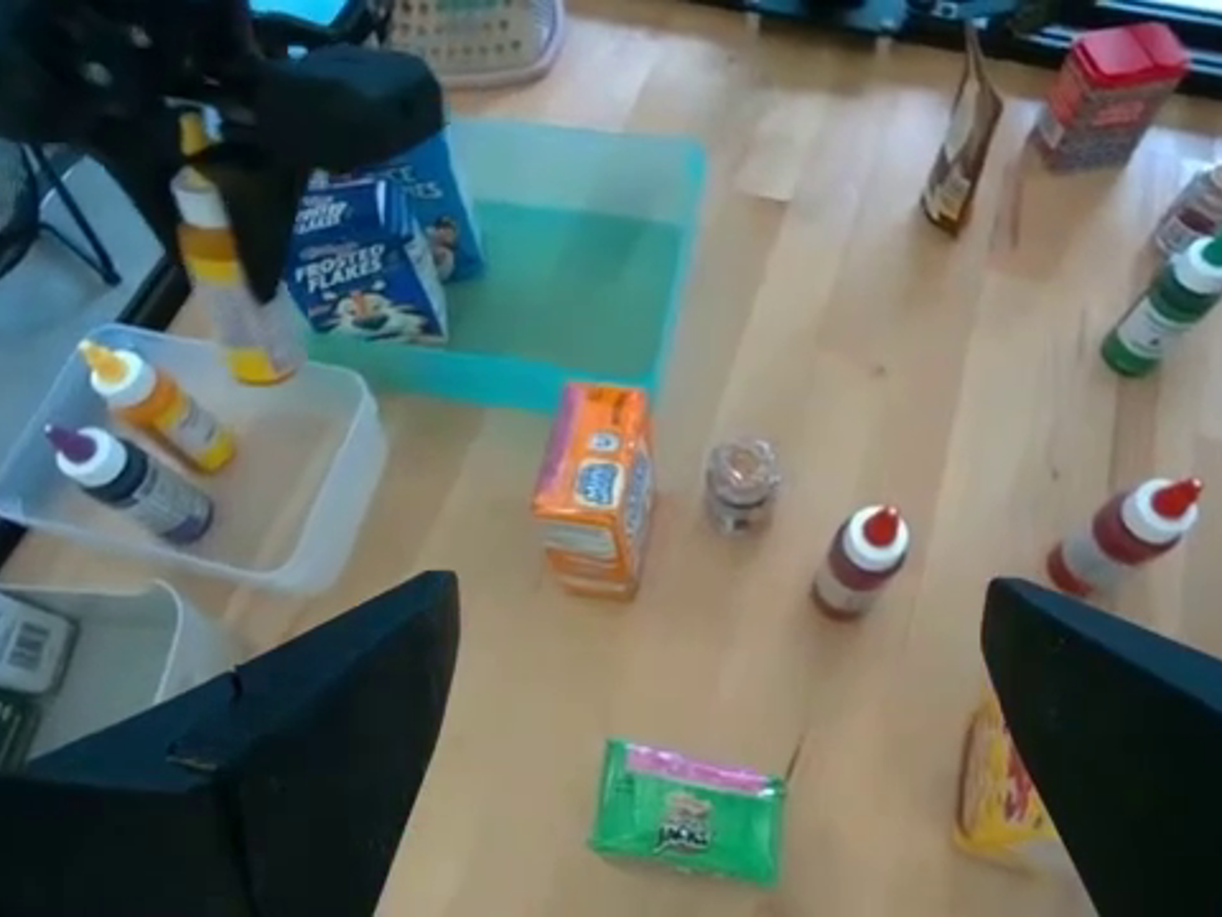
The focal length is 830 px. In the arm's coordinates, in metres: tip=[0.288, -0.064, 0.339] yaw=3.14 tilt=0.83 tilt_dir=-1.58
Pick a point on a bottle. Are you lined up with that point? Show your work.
Bottle: at (227, 255)
Where the gripper would land if it went straight down: (672, 797)
Gap right in the image ≈ -0.177 m
Gap up in the image ≈ 0.197 m
Image right, in the arm's axes = (cos(yaw), sin(yaw)) = (cos(3.14), sin(3.14)) = (-1.000, 0.002)
Image up, in the arm's axes = (-sin(yaw), cos(yaw)) = (-0.002, -1.000)
Move = gap right · image right + gap up · image up = -0.177 · (-1.000, 0.002) + 0.197 · (-0.002, -1.000) = (0.177, -0.197) m
Target = tip + move = (0.288, -0.064) + (0.177, -0.197) = (0.465, -0.261) m
Distance to move = √(0.177² + (-0.197)²) = 0.265 m
Lined up (within 0.02 m)? 0.265 ≥ 0.02, so no
